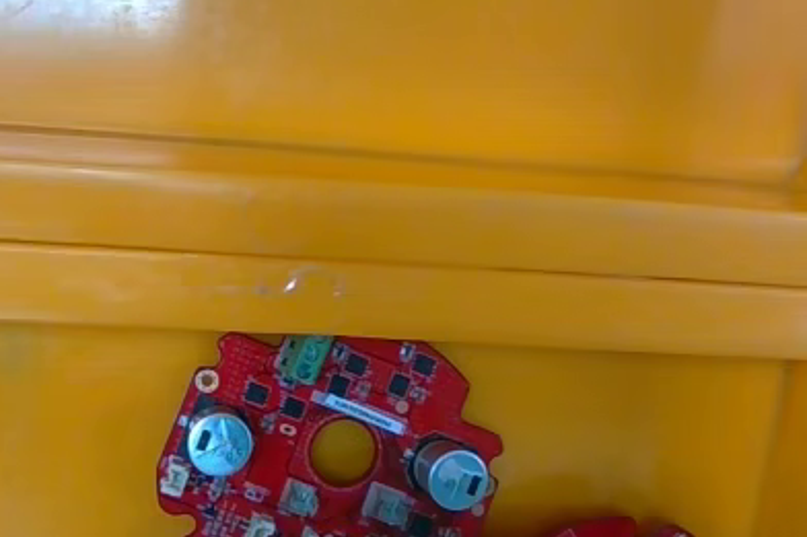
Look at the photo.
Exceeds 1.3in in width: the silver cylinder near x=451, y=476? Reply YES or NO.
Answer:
NO.
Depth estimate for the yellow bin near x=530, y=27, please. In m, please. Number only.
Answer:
0.212
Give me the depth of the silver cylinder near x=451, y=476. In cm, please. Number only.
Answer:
21.0
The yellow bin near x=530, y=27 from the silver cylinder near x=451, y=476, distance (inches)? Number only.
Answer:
4.7
